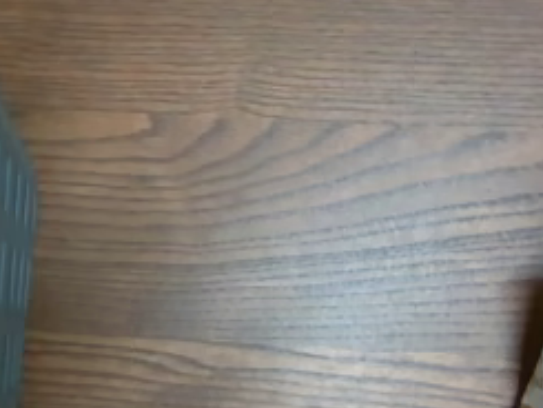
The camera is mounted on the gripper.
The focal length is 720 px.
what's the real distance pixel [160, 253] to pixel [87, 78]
About 4.2 inches.
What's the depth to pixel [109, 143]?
About 15.4 inches.
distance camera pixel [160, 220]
About 15.2 inches.
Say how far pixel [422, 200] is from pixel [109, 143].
About 6.7 inches.
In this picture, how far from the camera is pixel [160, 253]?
About 15.1 inches.
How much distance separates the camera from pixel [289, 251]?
About 15.3 inches.
